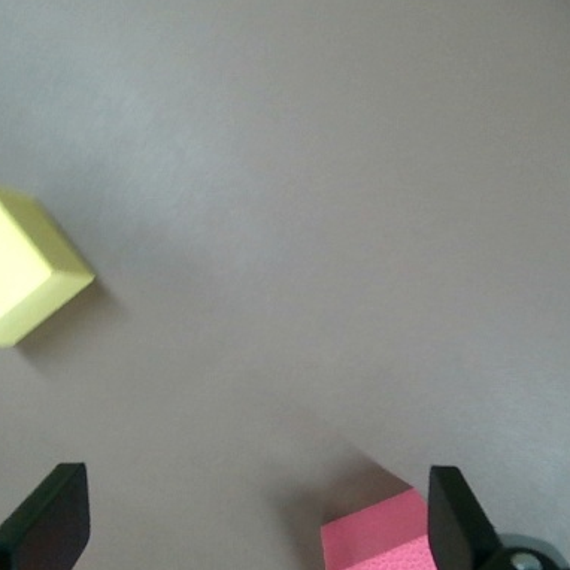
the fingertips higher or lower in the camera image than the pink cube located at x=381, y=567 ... Higher
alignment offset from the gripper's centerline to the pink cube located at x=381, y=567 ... Right 0.051 meters, down 0.084 meters
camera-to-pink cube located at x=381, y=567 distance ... 0.273 meters
